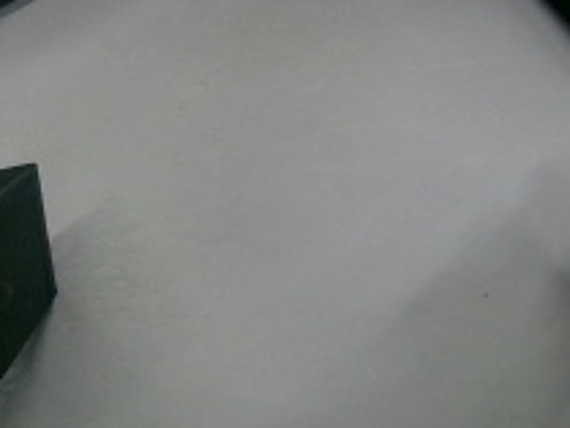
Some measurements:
[request] Along the viewing direction, how far away is pixel column 473, row 233? (in mm)
[reply] Around 105mm
[request] Could you estimate how far pixel column 227, row 282 is from the camera? (in mm)
[reply] Around 99mm
[request] From where this photo was taken, how far away is pixel column 339, row 72? (in mm)
[reply] Around 118mm
[request] Please tell me the depth of pixel column 516, row 393 as seen from the camera. (in mm)
[reply] Around 94mm
[request] Looking at this photo, what's the depth of pixel column 143, row 320? (in mm)
[reply] Around 96mm
[request] Guess how far pixel column 233, row 404 is from the lens. (in mm)
[reply] Around 92mm
